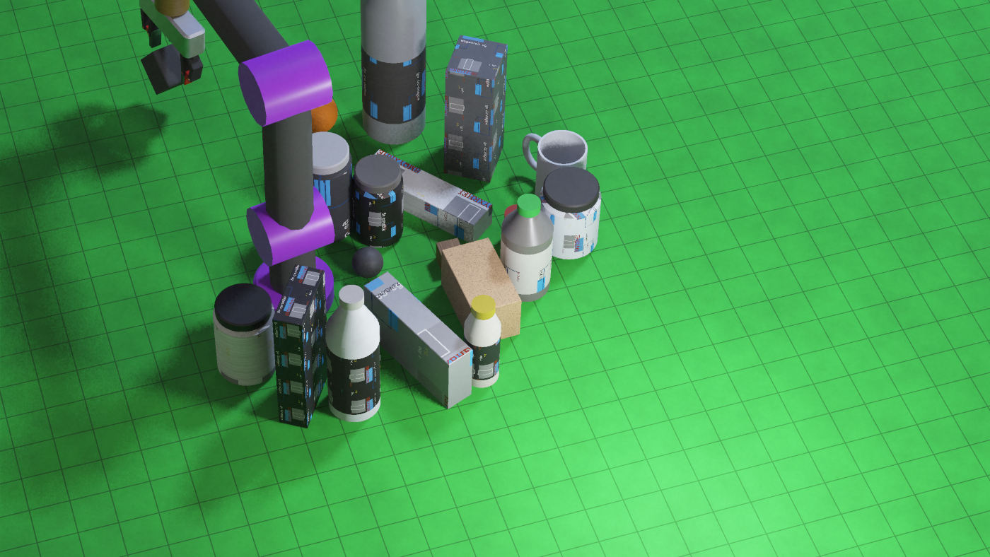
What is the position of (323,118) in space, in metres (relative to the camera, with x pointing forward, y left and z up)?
(3.235, 0.236, 0.221)

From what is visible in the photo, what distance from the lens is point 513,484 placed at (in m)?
2.883

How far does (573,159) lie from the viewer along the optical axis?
3194 mm

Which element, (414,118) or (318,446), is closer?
(318,446)

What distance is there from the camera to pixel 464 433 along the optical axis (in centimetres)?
293.2

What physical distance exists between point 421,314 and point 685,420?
0.358m

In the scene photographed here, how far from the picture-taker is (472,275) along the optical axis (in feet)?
9.896

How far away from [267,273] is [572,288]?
1.313 ft

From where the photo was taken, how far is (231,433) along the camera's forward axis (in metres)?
2.922

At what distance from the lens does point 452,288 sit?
9.990ft

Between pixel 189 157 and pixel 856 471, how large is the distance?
3.320 ft

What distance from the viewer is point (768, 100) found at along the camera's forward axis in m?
3.342

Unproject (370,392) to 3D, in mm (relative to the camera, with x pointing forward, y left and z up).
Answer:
(2909, 154, -141)

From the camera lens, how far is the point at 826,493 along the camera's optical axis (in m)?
2.887

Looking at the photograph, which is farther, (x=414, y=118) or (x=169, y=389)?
(x=414, y=118)

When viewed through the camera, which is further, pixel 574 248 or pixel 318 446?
pixel 574 248

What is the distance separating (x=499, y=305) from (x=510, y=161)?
1.080 feet
